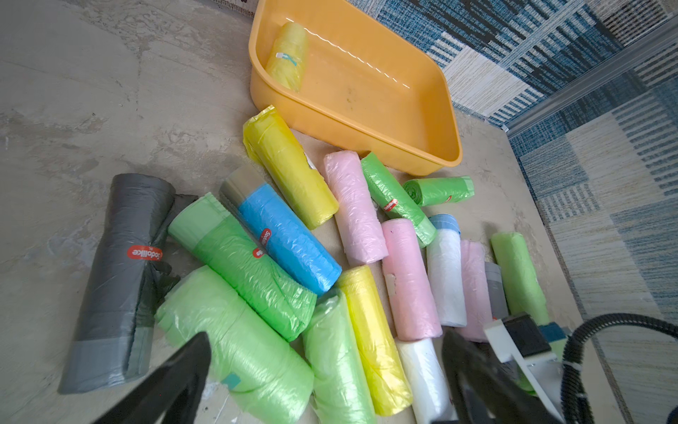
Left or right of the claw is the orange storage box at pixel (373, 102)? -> Looks like right.
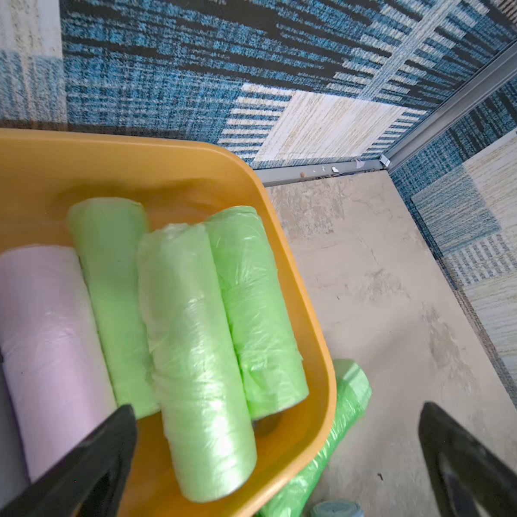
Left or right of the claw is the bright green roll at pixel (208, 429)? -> Looks like left.
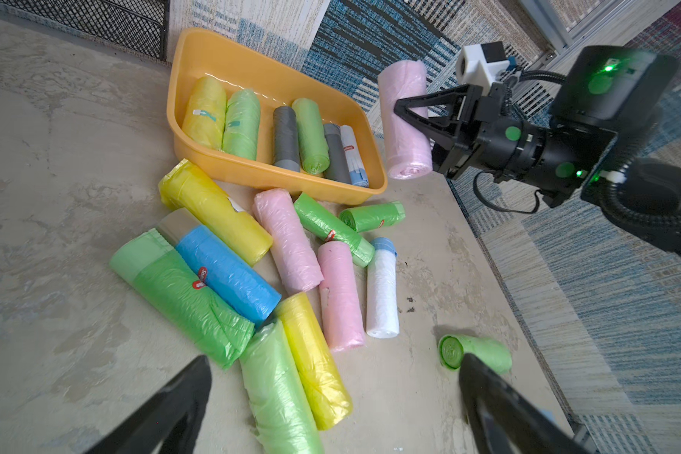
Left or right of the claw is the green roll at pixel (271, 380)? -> Looks like left.
